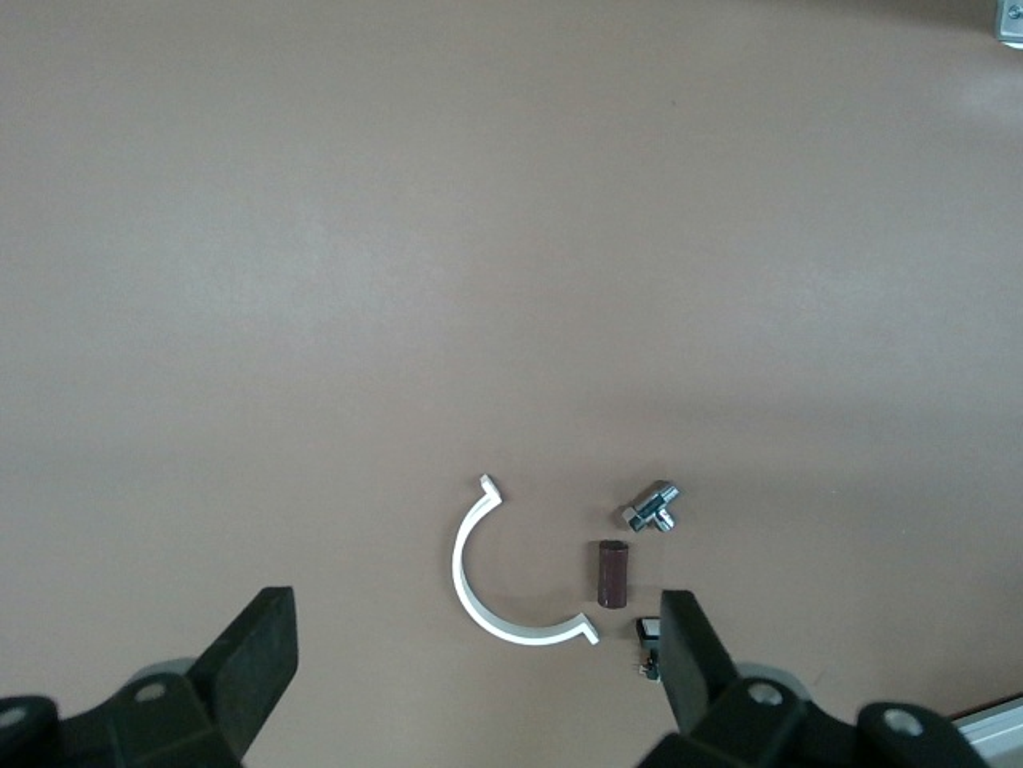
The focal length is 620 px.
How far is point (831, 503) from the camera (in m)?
0.628
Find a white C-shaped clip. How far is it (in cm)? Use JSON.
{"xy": [528, 636], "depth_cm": 62.0}
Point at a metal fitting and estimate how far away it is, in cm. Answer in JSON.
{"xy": [648, 511], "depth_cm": 60.8}
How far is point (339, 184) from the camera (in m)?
0.591
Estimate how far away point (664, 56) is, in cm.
58.4
